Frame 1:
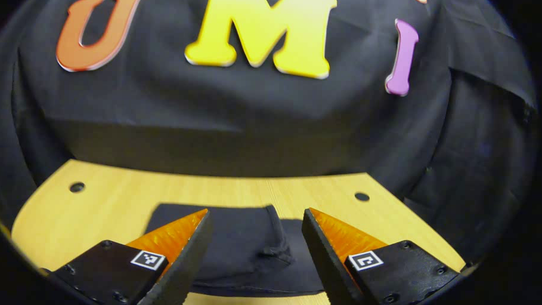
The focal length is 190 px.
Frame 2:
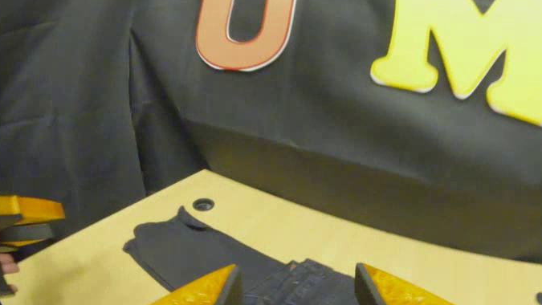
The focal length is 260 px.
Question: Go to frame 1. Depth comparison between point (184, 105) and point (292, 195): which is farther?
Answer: point (292, 195)

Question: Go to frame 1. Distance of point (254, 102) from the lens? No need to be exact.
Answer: 16 inches

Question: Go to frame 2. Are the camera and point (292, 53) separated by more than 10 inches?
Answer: yes

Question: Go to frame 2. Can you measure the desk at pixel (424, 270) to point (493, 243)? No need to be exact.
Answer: 7 inches

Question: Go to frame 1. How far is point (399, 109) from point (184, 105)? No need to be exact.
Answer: 25 inches

